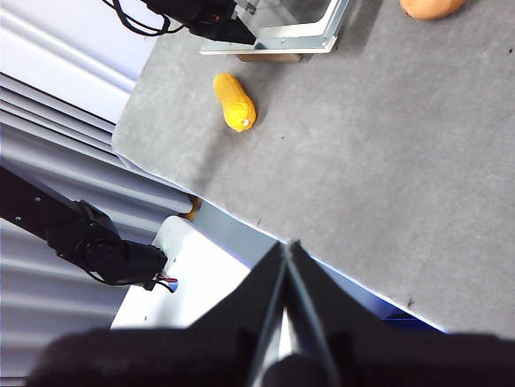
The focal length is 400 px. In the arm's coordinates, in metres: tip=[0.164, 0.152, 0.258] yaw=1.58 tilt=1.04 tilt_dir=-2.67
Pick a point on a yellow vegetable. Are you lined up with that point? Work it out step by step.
Yellow vegetable: pixel (239, 108)
Going straight down, the gripper lands at: (485, 337)
Offset right in the image ≈ -0.245 m
Offset up in the image ≈ 0.310 m
Image right, in the arm's axes = (cos(yaw), sin(yaw)) = (cos(1.58), sin(1.58)) = (-0.009, 1.000)
Image up, in the arm's axes = (-sin(yaw), cos(yaw)) = (-1.000, -0.009)
Move = offset right × image right + offset up × image up = -0.245 × (-0.009, 1.000) + 0.310 × (-1.000, -0.009) = (-0.308, -0.248) m
Target = tip + move = (0.164, 0.152) + (-0.308, -0.248) = (-0.144, -0.096) m
Length of the move = √((-0.308)² + (-0.248)²) = 0.395 m
Lined up (within 0.02 m)? 0.395 ≥ 0.02, so no
